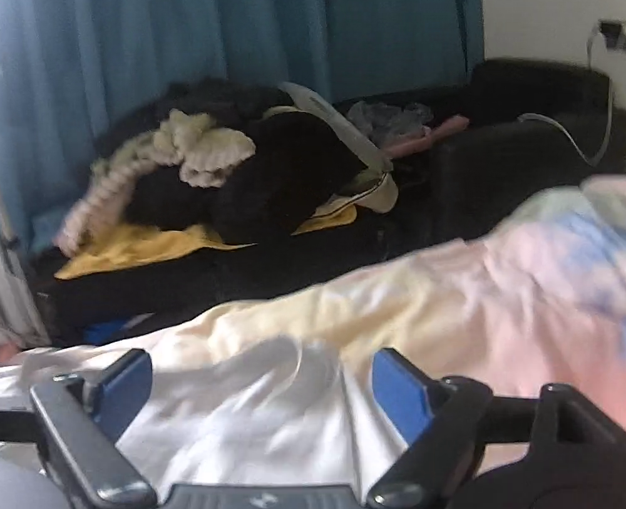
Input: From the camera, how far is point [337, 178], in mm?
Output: 1043 millimetres.
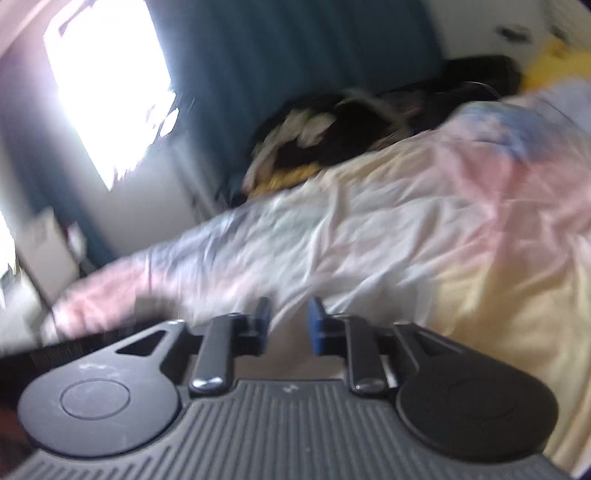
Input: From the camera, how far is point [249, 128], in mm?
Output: 1434 millimetres.
